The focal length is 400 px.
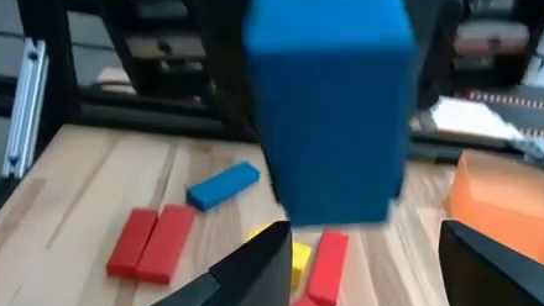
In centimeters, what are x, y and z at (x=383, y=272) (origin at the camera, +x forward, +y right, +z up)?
(40.8, 11.9, -12.6)

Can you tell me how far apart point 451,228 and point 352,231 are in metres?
0.371

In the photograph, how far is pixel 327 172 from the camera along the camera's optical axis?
92mm

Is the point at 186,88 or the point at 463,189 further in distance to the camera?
the point at 463,189

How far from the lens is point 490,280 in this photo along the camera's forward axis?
7.2 cm

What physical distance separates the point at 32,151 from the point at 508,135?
716mm

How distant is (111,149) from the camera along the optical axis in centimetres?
51.9

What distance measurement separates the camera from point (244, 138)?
1.855 ft

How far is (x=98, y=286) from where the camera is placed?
357 mm

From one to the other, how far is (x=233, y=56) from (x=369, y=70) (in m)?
0.096

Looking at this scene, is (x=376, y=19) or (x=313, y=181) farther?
(x=313, y=181)

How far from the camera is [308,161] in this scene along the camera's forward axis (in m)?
0.090

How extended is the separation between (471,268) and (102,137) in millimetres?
525

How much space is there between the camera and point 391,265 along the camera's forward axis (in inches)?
16.38

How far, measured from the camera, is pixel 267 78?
77 mm

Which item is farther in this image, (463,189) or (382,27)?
(463,189)

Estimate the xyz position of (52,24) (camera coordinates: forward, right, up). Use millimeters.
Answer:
(477, -236, 140)
